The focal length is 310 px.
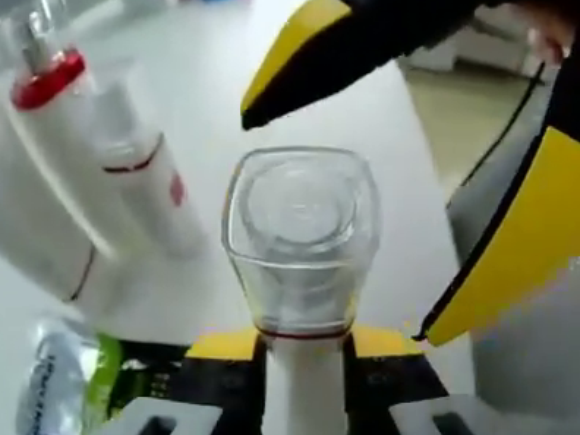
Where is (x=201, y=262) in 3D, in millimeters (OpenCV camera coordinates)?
(-55, 29, 186)

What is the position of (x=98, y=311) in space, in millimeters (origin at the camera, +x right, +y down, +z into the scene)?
(-115, 59, 156)

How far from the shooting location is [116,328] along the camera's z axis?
0.16 metres

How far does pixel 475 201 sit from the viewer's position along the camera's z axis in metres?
0.18

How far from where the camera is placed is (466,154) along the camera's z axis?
1.26m

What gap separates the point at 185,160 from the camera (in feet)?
0.80

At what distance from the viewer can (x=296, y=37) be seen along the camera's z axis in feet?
0.26

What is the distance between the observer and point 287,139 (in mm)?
252

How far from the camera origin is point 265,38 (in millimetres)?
405

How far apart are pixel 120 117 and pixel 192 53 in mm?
349

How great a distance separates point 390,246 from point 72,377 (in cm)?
21.4

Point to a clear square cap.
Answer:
(300, 221)

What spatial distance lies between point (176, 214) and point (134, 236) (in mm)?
46

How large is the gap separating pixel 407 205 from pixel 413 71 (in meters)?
1.96

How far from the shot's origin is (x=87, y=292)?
0.14 meters

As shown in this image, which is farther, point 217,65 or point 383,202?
point 217,65

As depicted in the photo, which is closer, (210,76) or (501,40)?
(210,76)

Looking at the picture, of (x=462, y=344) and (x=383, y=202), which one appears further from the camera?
(x=383, y=202)
